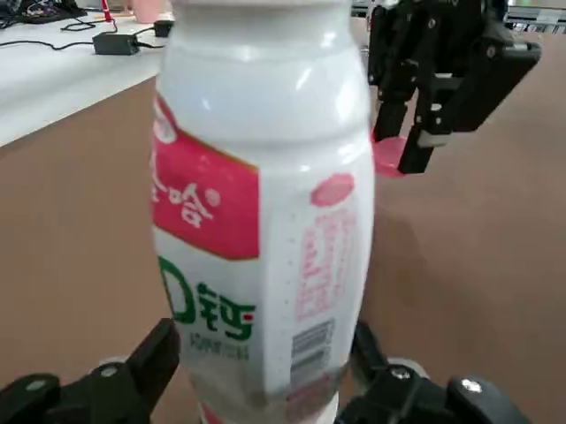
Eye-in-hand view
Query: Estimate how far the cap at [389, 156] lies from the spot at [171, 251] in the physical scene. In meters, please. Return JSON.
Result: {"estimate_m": 0.238}
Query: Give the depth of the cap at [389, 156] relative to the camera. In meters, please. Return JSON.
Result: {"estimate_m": 0.285}
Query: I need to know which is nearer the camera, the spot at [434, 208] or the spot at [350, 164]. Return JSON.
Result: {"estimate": "spot at [350, 164]"}
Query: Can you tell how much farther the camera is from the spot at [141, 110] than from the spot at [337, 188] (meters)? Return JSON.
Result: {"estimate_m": 0.402}
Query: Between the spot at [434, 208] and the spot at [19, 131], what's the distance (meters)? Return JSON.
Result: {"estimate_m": 0.491}
